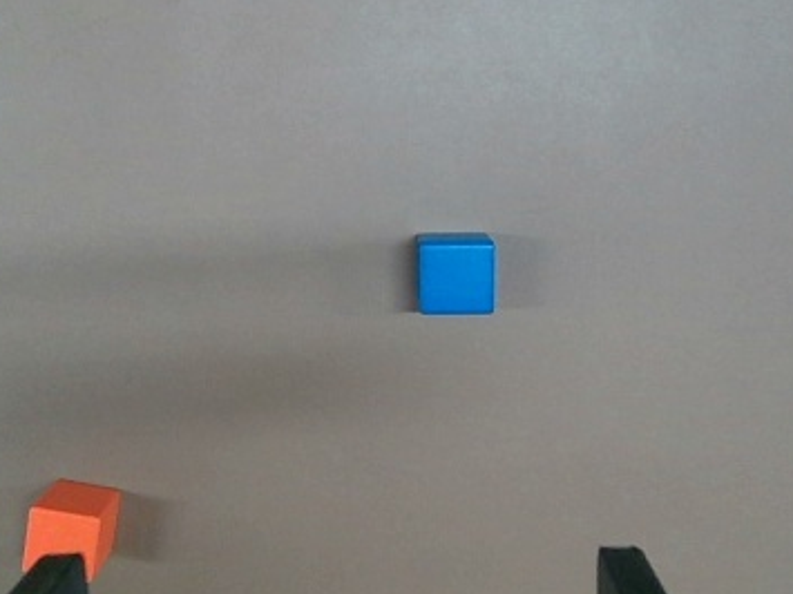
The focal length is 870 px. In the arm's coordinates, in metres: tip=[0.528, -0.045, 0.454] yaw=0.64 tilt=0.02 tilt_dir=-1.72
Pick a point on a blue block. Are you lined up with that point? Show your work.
Blue block: at (456, 262)
Going straight down, the gripper lands at: (390, 247)
Gap right in the image ≈ 0.045 m
Gap up in the image ≈ -0.005 m
Image right, in the arm's axes = (cos(yaw), sin(yaw)) = (cos(0.64), sin(0.64)) = (0.802, 0.597)
Image up, in the arm's axes = (-sin(yaw), cos(yaw)) = (-0.597, 0.802)
Move = gap right × image right + gap up × image up = 0.045 × (0.802, 0.597) + (-0.005) × (-0.597, 0.802) = (0.039, 0.023) m
Target = tip + move = (0.528, -0.045) + (0.039, 0.023) = (0.567, -0.022) m
Distance to move = √(0.039² + 0.023²) = 0.045 m
Lined up (within 0.02 m)? 0.045 ≥ 0.02, so no
